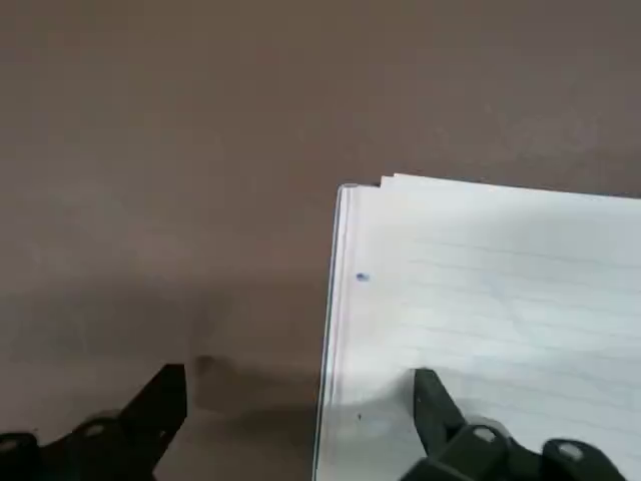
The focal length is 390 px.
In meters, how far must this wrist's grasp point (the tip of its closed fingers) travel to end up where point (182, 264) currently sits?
0.065

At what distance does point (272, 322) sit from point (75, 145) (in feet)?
0.364

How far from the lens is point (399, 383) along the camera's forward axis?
14.5 centimetres

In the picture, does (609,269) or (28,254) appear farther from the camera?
(28,254)

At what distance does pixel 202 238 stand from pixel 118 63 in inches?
3.20

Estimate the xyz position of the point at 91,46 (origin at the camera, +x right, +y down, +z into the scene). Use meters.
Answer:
(-0.096, -0.083, 0.160)

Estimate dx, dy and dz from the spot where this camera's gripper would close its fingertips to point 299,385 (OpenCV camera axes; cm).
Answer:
(-0.1, 0.5, -0.2)

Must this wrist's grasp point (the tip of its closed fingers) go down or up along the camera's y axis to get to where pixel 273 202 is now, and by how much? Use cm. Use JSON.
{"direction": "up", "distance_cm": 6.8}

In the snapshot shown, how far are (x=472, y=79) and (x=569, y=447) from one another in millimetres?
124

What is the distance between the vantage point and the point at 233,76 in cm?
15.6

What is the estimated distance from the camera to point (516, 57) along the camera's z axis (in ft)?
0.477

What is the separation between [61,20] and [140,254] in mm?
103

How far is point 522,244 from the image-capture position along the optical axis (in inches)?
5.50

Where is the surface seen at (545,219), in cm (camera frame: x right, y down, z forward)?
(8.0, -0.9, 13.9)

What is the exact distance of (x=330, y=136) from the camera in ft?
0.500

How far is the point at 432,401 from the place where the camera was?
0.114 meters

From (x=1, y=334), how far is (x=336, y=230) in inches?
5.91

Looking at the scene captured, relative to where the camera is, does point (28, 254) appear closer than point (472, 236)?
No

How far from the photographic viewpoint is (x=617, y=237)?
0.136 meters

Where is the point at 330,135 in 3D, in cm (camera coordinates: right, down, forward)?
(0.3, -4.3, 15.2)

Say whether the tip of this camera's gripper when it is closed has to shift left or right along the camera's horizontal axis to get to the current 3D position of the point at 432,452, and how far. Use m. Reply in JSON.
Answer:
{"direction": "right", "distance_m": 0.040}

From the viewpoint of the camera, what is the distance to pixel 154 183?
159mm

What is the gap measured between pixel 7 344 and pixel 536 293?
0.215 metres

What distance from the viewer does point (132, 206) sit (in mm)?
160
